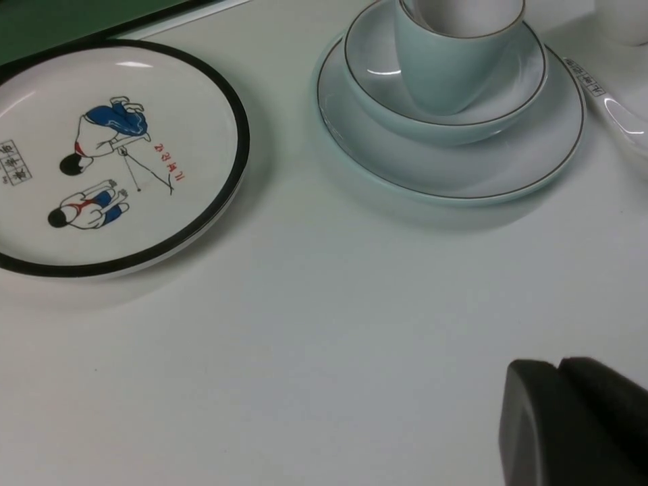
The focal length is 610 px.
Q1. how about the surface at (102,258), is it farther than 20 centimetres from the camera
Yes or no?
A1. yes

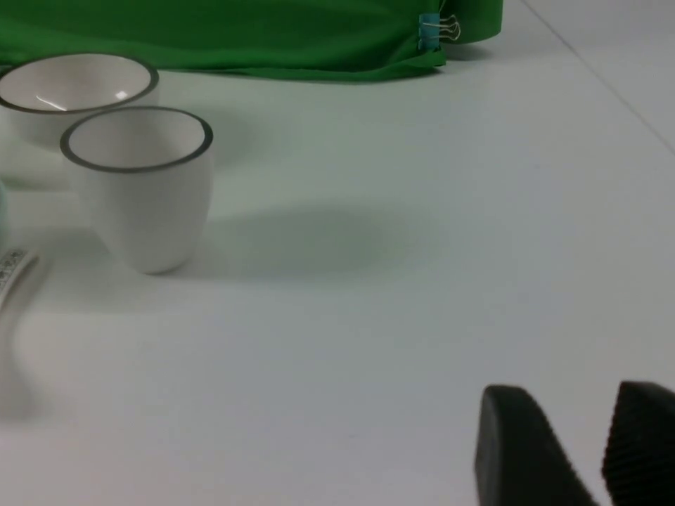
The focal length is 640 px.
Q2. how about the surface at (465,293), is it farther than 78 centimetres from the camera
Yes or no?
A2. no

